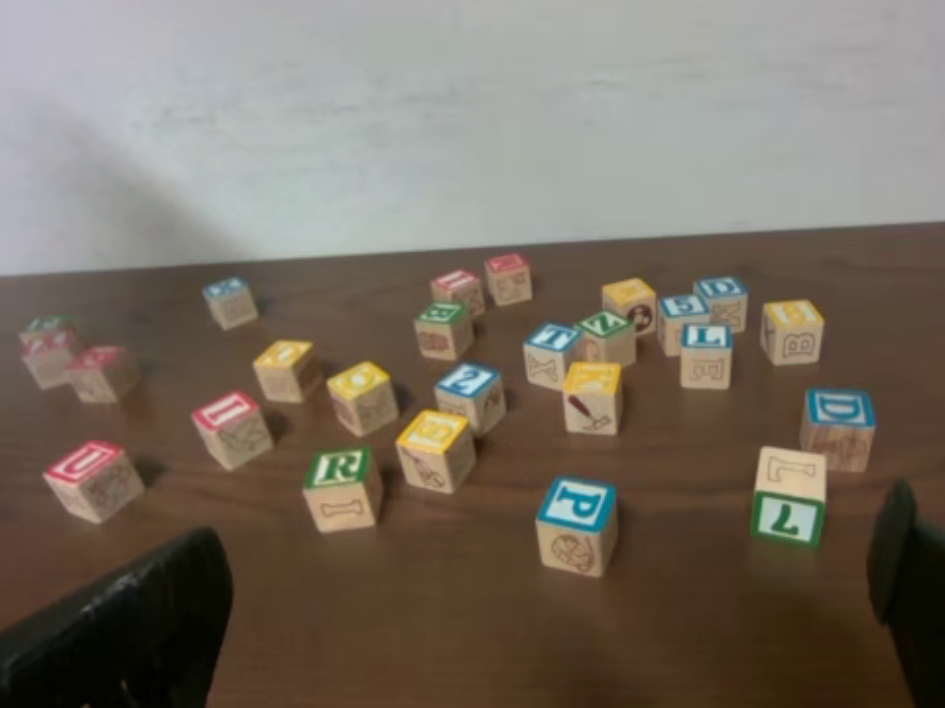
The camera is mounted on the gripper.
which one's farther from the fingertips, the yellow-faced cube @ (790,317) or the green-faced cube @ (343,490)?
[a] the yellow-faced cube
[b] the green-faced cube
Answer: a
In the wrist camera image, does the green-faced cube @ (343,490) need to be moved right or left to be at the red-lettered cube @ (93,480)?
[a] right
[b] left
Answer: b
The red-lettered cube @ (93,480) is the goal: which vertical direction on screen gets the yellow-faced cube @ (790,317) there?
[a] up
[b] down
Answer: b
